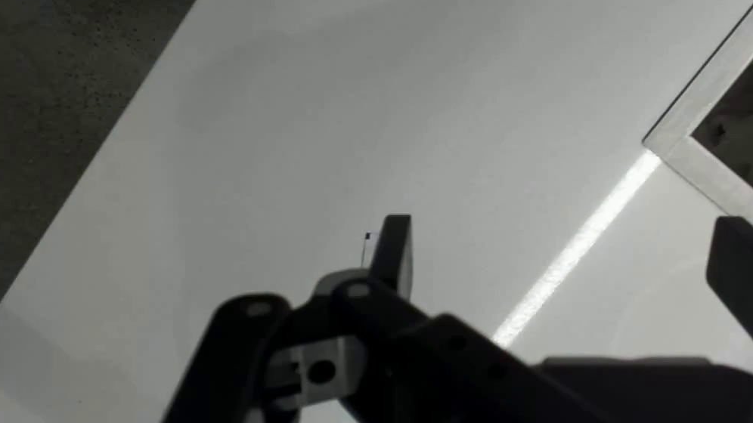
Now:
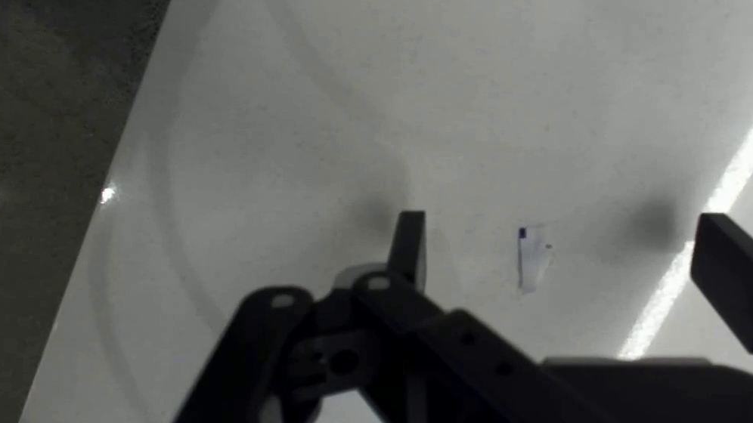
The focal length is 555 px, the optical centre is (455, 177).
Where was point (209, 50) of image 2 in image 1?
[184, 87]
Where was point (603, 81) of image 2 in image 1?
[431, 153]
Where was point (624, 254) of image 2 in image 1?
[429, 259]
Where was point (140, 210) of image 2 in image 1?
[116, 179]
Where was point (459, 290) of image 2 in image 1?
[322, 265]
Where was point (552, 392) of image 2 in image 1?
on the gripper
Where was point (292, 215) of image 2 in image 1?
[220, 200]
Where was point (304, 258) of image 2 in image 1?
[223, 228]
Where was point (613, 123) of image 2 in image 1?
[434, 179]
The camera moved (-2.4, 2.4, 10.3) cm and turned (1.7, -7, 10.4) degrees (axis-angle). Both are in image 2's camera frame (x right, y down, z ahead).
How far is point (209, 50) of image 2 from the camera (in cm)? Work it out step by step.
Same point in image 1: (184, 87)
Lens distortion: small
With the camera's turn undone = (184, 87) rotated by (-1.7, 7, -10.4) degrees = (255, 150)
Disparity in y = 150 - 50 = 100 px
Pixels from centre = 150 - 177 = -27 px
Depth = (focal length × move down - pixels from centre × move ahead) / disparity = (555 × 2.4 - (-27) × 10.3) / 100 = (1332 - (-278.1)) / 100 = 1610.1 / 100 = 16.1 cm
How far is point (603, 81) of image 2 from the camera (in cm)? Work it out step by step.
Same point in image 1: (431, 153)
Lens distortion: small
With the camera's turn undone = (431, 153) rotated by (-1.7, 7, -10.4) degrees = (496, 168)
Disparity in x = 496 - 603 = -107 px
Pixels from centre = 496 - 455 = 41 px
Depth = (focal length × move right - pixels from centre × move ahead) / disparity = (555 × (-2.4) - 41 × 10.3) / (-107) = (-1332 - 422.3) / (-107) = -1754.3 / (-107) = 16.4 cm
